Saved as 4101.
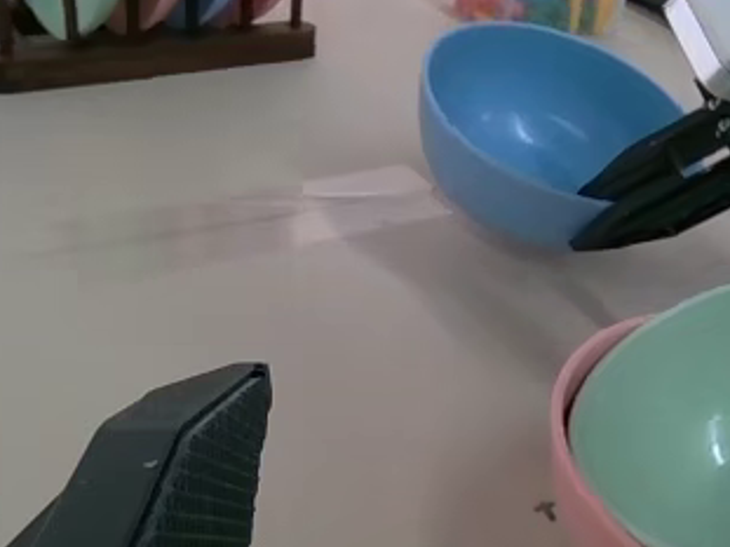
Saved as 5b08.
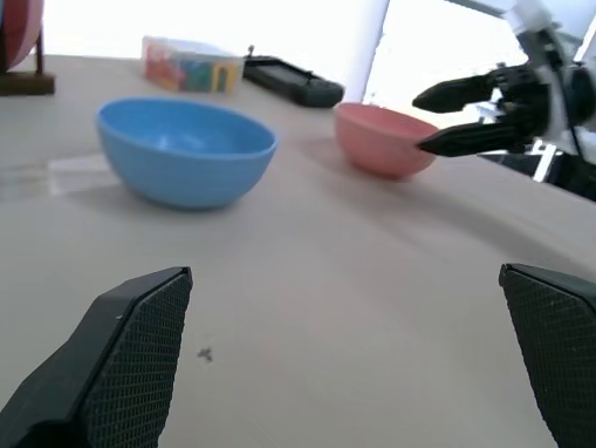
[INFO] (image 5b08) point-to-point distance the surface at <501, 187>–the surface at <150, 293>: 58.1 centimeters
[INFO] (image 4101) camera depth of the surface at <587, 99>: 44.6 centimeters
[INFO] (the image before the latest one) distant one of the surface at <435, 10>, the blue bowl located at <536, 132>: The surface at <435, 10>
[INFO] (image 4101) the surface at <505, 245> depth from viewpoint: 42.8 centimeters
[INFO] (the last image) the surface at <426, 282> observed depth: 32.1 centimeters
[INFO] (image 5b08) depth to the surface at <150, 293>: 8.3 centimeters
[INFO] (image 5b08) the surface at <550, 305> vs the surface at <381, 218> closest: The surface at <550, 305>
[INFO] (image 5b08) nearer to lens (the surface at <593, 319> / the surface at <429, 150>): The surface at <593, 319>
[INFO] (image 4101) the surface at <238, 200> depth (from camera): 45.4 centimeters
